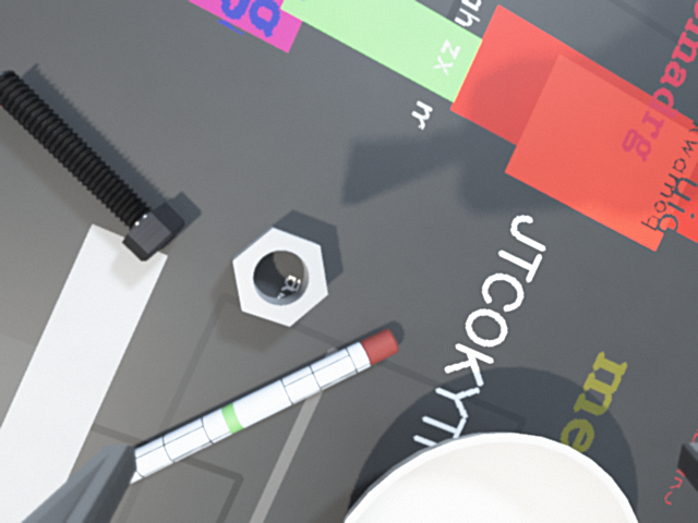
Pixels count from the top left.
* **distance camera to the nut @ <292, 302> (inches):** 8
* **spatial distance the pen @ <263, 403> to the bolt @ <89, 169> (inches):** 4
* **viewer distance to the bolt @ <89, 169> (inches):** 8
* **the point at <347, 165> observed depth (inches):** 9
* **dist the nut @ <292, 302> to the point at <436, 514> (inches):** 5
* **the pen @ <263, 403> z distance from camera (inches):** 9
